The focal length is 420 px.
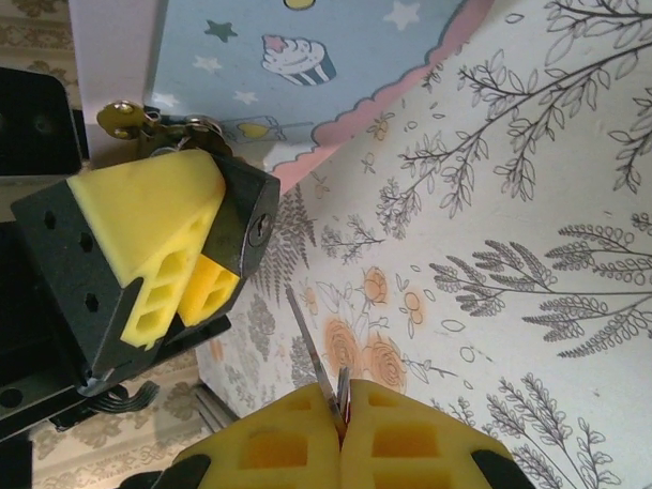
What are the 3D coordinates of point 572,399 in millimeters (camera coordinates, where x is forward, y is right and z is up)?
(114, 69, -44)

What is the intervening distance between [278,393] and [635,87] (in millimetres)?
313

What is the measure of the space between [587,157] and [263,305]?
27.3 centimetres

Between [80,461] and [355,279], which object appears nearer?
[355,279]

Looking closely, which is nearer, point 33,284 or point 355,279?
point 33,284

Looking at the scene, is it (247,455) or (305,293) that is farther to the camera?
(305,293)

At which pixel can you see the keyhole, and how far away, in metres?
(259, 230), 0.126 metres

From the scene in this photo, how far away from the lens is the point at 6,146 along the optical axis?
0.159 metres

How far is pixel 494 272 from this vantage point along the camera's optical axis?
0.133 meters

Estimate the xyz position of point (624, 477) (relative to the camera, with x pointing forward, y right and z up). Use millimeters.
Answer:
(105, 77, -60)

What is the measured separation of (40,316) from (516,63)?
16.7cm

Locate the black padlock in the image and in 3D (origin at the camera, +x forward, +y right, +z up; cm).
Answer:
(247, 209), at (11.8, -2.2, 1.0)

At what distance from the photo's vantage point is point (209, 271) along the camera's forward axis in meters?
0.136

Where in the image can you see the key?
[312, 344]

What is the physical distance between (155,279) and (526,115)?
114 millimetres

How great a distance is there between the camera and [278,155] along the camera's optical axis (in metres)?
0.143

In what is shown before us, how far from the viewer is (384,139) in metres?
0.173

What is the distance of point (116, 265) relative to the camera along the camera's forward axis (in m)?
0.109

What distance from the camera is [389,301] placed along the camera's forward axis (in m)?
0.186

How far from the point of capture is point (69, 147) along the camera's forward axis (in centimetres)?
17.7
